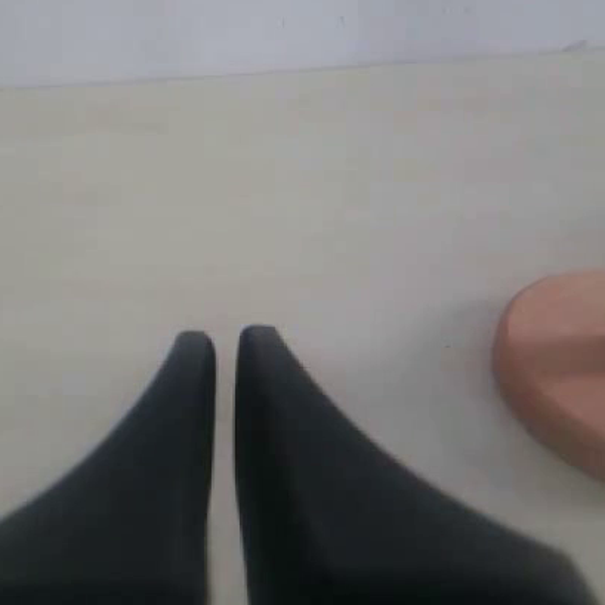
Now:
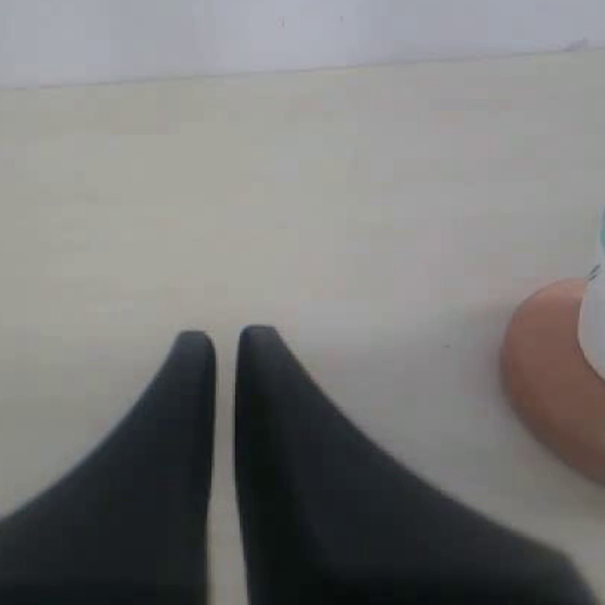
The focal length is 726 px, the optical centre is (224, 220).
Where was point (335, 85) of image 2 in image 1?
[330, 88]
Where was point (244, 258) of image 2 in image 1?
[242, 259]
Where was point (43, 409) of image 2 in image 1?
[44, 410]
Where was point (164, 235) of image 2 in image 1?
[163, 238]
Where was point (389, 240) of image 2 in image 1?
[385, 240]
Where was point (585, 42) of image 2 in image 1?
[577, 43]
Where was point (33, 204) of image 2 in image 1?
[32, 209]
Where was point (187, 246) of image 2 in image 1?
[185, 248]
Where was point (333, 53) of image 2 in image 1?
[328, 57]
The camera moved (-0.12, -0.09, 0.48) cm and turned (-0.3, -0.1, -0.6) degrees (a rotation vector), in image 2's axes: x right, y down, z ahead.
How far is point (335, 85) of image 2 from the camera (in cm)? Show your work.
Match in image 1: (330, 88)
Lens distortion: small
Corrected for the turn = (330, 88) rotated by (0.3, 0.1, 0.6) degrees = (333, 85)
Shift in x = 333 - 335 = -2 px, too small to triangulate
Estimated depth ~ 62.3 cm
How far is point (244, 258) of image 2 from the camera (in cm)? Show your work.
Match in image 1: (242, 259)
Lens distortion: small
Corrected for the turn = (242, 259) rotated by (0.3, 0.1, 0.6) degrees = (243, 255)
Shift in y = 255 - 258 = -3 px, too small to triangulate
Estimated depth ~ 42.5 cm
